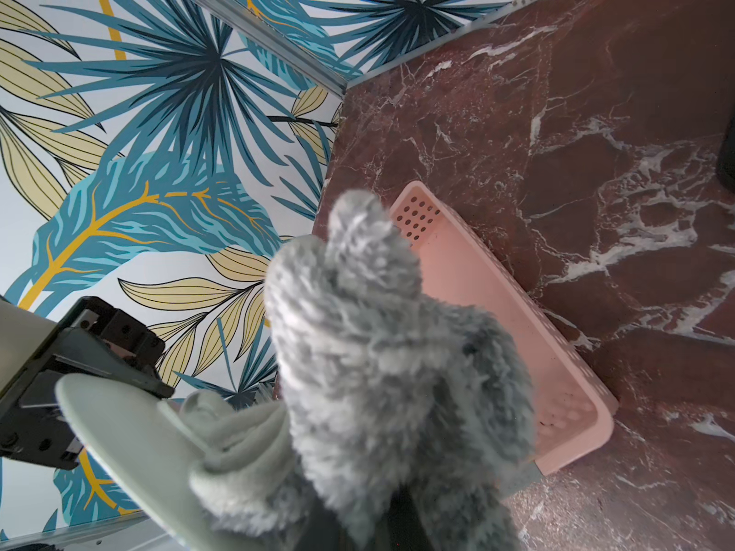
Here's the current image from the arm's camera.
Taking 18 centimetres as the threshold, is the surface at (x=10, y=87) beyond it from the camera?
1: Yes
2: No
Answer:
1
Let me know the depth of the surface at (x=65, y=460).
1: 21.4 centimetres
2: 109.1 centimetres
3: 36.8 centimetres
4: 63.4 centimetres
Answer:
1
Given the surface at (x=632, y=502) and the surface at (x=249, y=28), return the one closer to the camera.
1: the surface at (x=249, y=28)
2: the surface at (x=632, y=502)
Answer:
2
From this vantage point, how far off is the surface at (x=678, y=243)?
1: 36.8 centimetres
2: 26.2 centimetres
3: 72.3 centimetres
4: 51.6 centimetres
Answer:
2
